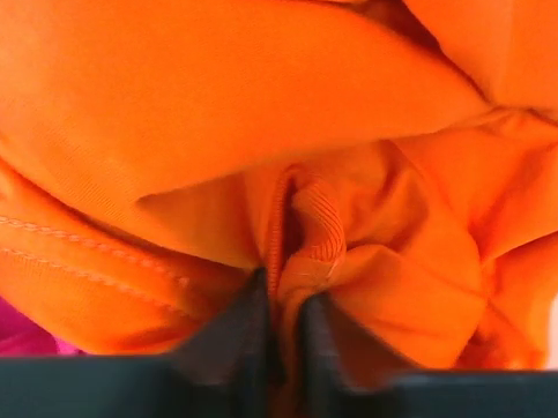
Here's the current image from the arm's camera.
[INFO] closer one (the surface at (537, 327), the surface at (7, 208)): The surface at (7, 208)
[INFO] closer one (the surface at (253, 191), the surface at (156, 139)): The surface at (156, 139)
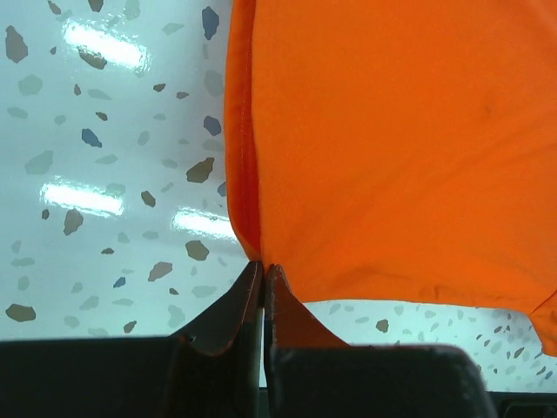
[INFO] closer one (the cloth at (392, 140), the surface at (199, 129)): The surface at (199, 129)
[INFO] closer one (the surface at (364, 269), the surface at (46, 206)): The surface at (46, 206)
